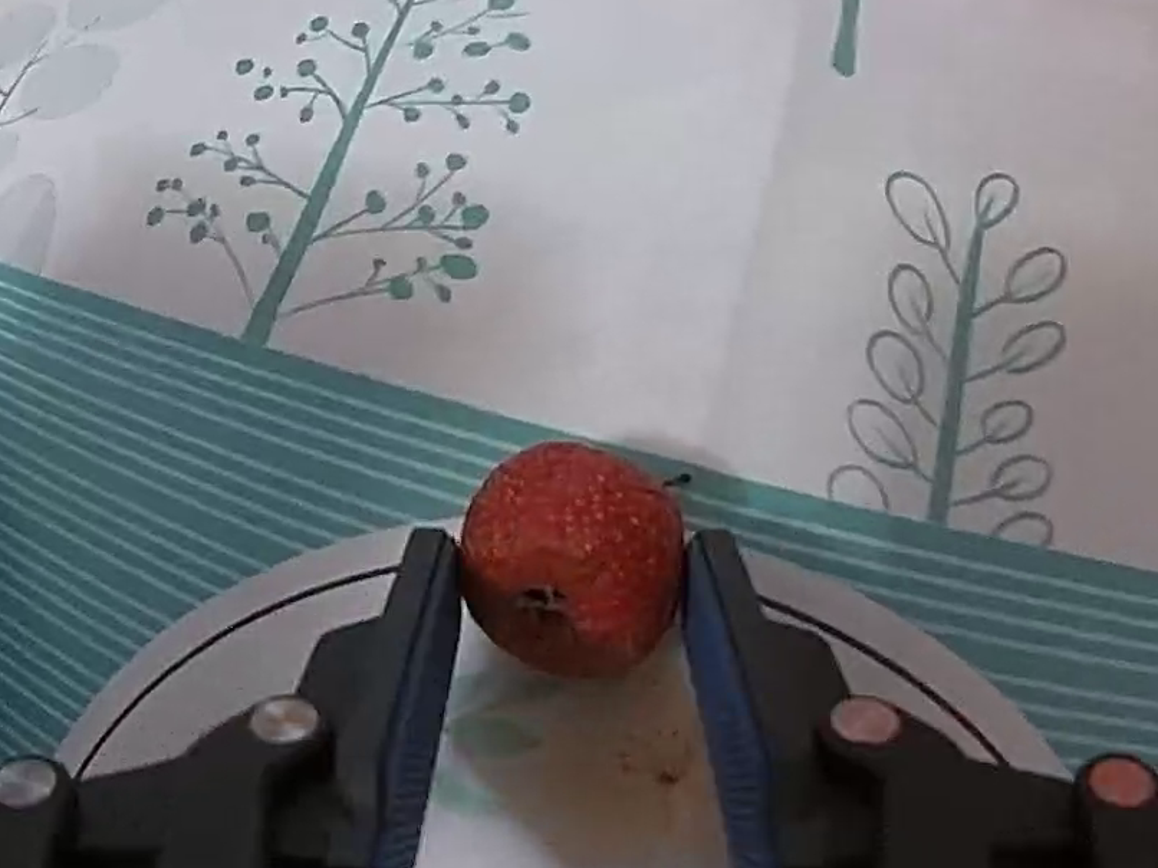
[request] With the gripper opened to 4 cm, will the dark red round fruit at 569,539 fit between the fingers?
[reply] Yes
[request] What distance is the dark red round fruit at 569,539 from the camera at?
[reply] About 11.0 cm from the camera.
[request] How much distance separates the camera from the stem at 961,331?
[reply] It's roughly 14.3 cm from the lens.
